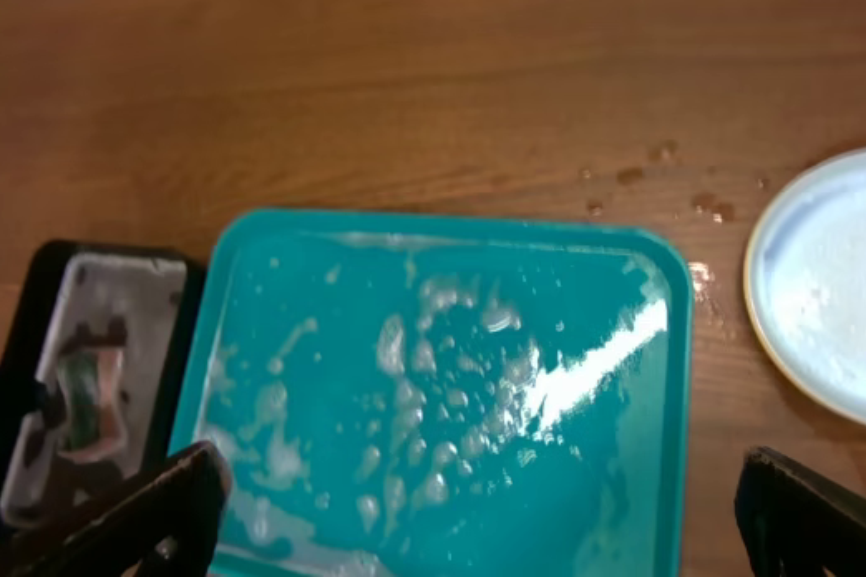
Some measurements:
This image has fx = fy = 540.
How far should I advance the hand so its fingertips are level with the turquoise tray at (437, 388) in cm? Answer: 27.7 cm
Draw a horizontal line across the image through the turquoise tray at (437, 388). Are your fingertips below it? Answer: yes
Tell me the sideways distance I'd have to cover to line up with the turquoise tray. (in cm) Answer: 3.4 cm left
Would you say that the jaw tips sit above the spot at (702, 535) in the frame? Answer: yes
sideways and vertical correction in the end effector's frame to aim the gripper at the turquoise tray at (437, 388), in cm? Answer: 3.4 cm left, then 18.5 cm down
